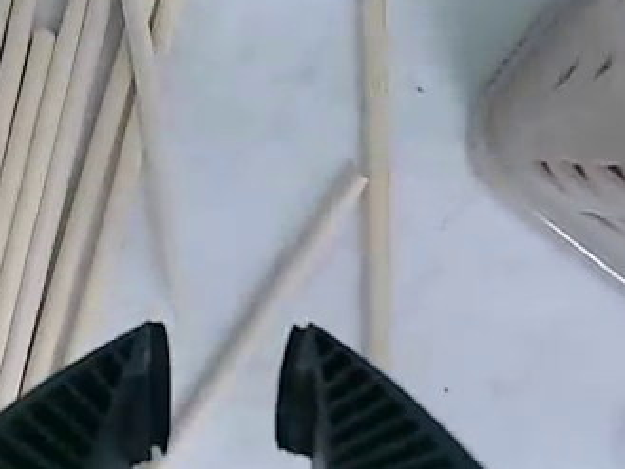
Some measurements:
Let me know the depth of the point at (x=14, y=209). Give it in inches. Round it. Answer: around 8 in
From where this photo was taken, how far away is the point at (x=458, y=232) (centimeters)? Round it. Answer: around 23 cm
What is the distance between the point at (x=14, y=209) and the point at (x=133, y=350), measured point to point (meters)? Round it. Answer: around 0.10 m
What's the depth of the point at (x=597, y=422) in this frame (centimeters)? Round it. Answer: around 24 cm
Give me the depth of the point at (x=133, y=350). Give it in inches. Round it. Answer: around 5 in
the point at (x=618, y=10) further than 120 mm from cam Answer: yep
